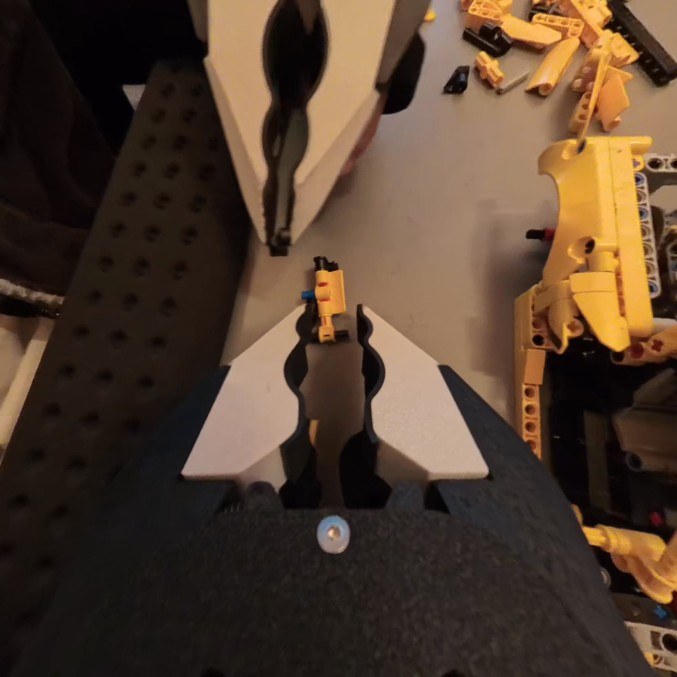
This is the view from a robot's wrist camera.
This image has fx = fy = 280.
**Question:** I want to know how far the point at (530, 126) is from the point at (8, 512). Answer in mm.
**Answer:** About 356 millimeters.

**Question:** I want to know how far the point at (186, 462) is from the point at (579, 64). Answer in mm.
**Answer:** About 308 millimeters.

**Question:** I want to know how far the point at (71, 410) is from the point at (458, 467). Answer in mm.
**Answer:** About 183 millimeters.

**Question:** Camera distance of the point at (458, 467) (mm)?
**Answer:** About 64 millimeters.

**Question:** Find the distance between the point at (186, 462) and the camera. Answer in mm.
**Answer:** About 65 millimeters.

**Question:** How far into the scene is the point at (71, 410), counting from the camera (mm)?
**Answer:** About 146 millimeters.

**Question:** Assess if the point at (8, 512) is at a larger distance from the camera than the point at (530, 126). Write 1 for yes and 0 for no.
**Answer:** 0

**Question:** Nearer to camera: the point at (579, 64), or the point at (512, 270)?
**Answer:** The point at (512, 270).

